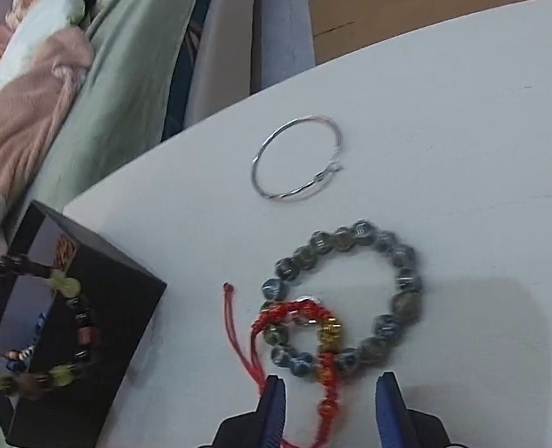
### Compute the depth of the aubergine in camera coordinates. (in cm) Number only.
not in this picture

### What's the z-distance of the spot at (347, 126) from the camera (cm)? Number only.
18.9

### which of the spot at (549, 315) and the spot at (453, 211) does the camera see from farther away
spot at (453, 211)

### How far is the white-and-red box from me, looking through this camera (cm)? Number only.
no white-and-red box visible

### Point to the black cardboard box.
(89, 357)

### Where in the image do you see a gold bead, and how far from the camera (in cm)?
(330, 331), 14.2 cm

